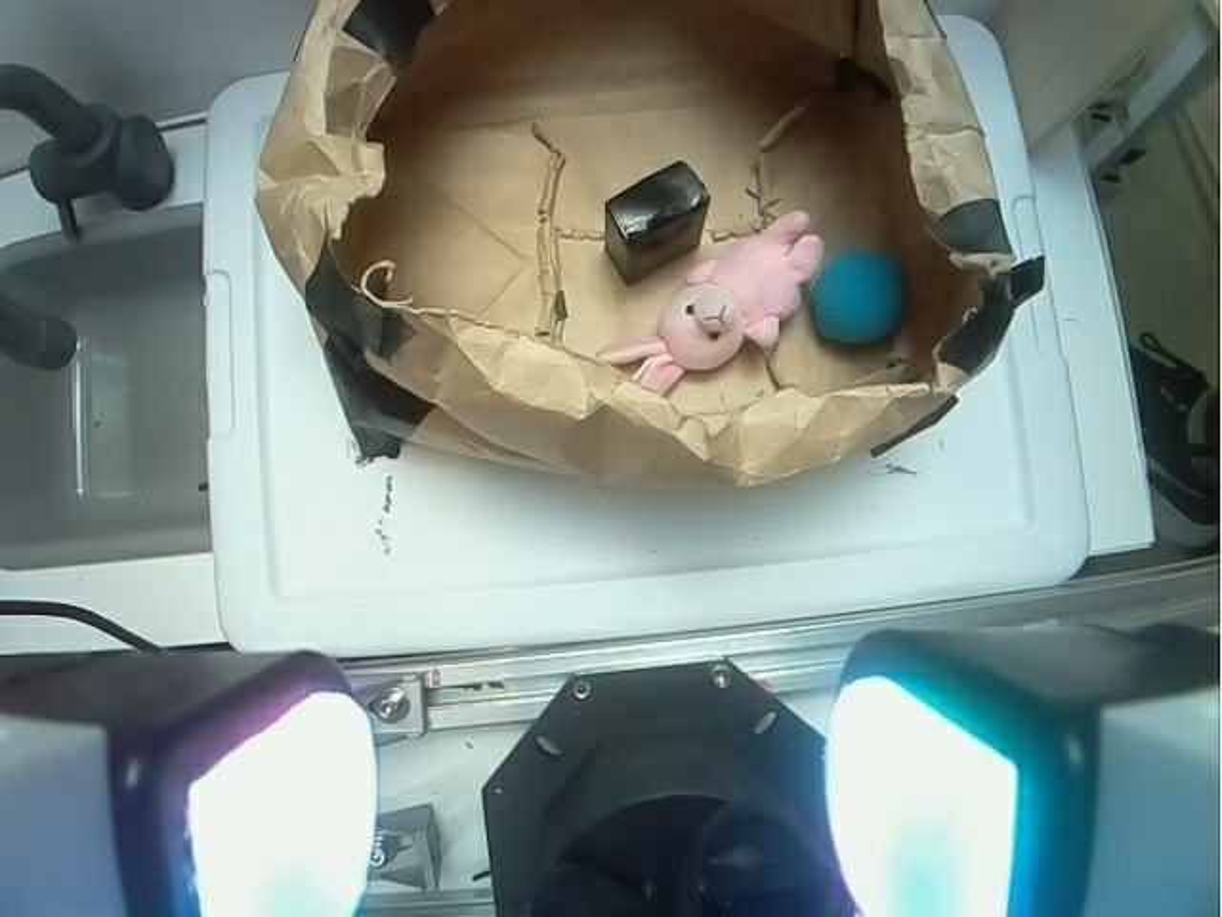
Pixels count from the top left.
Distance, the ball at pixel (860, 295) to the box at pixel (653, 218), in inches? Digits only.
3.7

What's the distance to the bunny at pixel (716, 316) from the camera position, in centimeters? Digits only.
26.4

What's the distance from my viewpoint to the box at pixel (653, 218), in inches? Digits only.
10.3

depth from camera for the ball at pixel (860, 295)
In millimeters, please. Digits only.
265

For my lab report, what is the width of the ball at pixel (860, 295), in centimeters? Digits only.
3.9

